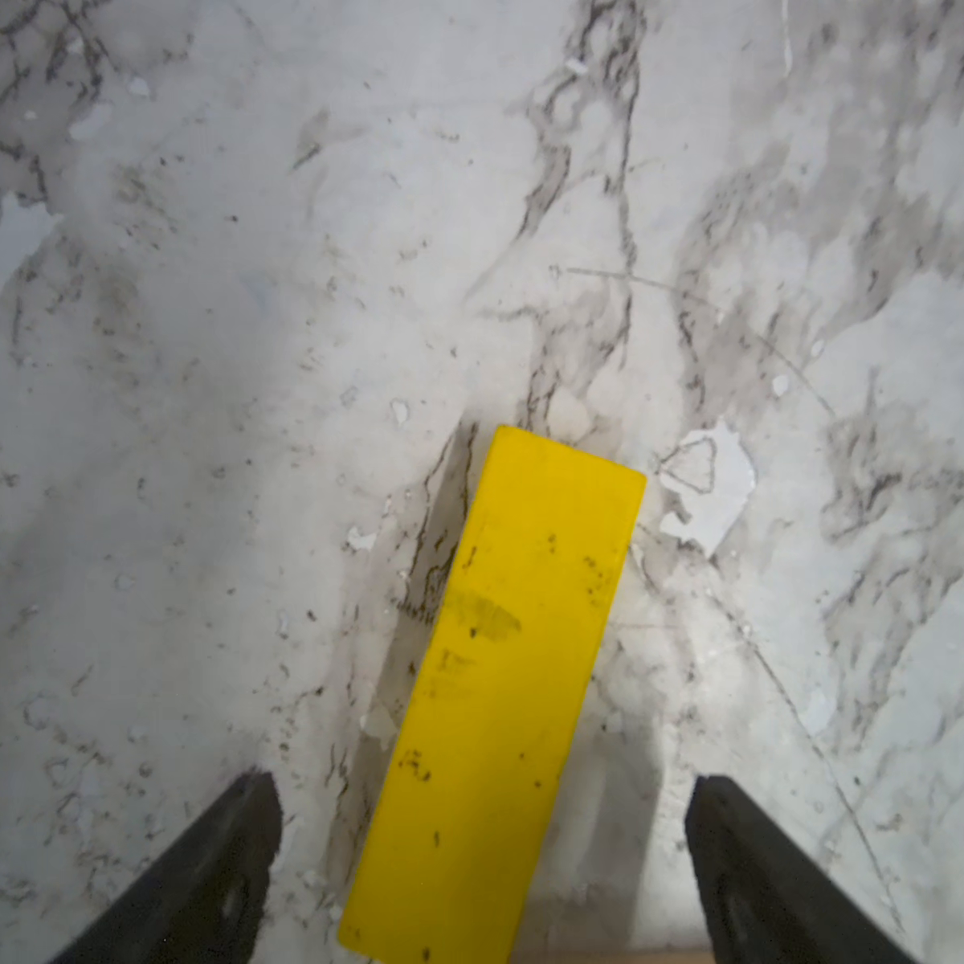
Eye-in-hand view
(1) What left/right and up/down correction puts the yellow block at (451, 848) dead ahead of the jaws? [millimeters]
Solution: 5 millimeters to the left, 7 millimeters down
